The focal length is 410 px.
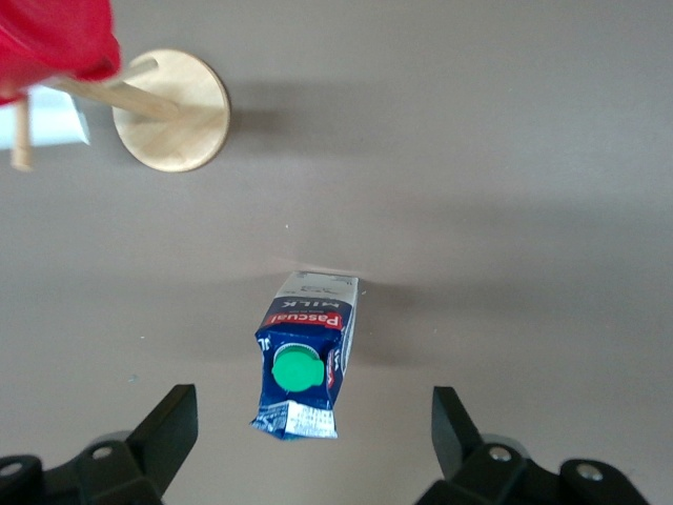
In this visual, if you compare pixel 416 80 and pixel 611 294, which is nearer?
pixel 416 80

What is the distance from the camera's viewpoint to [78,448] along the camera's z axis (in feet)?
1.742

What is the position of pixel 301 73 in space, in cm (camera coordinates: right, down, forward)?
(-4.1, -19.4, 42.8)

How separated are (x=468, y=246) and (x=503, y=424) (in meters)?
0.227

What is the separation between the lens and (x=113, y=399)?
514 millimetres

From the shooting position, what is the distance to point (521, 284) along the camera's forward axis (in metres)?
0.461

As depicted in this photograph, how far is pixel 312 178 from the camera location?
44.9 cm

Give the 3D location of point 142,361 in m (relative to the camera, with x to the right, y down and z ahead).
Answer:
(-0.244, 0.129, 0.502)

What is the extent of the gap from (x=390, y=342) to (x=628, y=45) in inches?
15.62

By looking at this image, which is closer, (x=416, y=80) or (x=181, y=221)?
(x=416, y=80)

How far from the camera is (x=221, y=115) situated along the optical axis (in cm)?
43.1

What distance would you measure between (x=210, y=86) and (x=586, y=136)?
399 mm

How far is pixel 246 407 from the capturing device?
0.508m

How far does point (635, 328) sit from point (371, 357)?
30.5cm

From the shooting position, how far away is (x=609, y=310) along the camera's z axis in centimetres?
46.2

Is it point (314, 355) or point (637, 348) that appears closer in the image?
point (314, 355)

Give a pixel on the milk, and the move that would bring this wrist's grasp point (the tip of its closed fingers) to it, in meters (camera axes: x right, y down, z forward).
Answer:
(302, 358), offset (-0.015, 0.007, 0.116)

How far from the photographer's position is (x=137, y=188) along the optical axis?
0.460 meters
